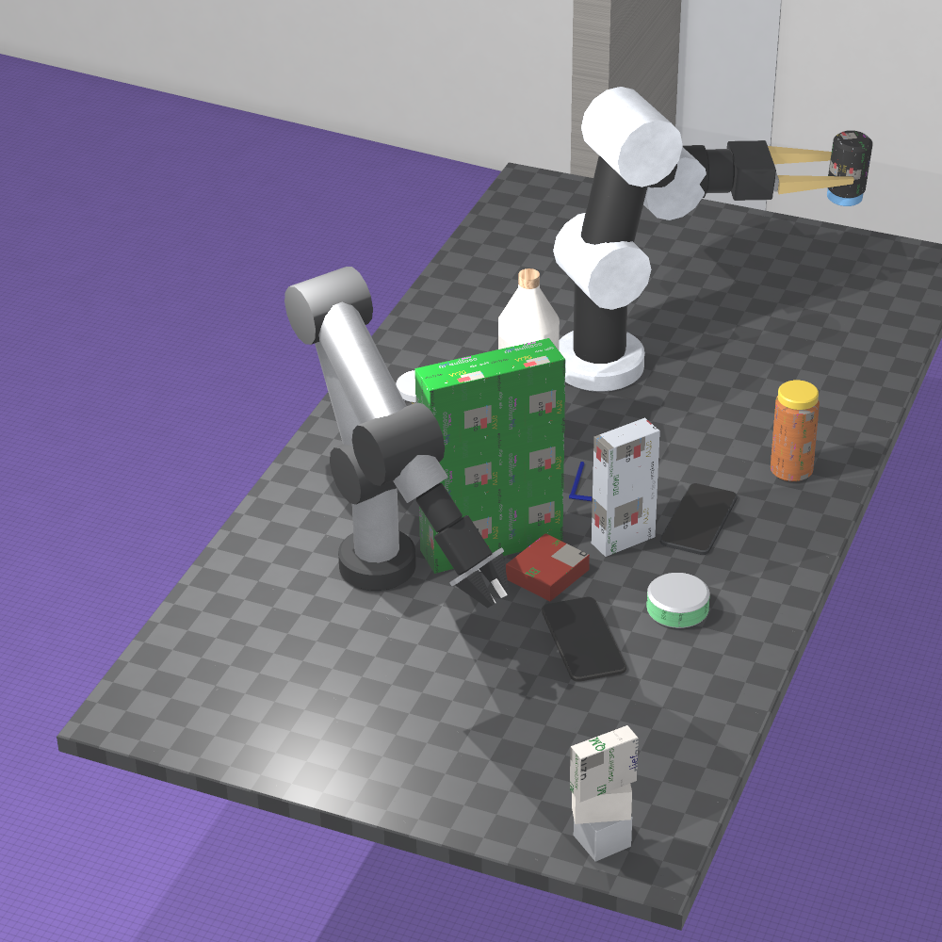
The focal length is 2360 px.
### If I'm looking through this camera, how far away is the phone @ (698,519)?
3.40 metres

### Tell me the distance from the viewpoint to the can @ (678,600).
3.21 metres

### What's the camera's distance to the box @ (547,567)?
3.28 metres

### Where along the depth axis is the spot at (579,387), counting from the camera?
3.67 metres

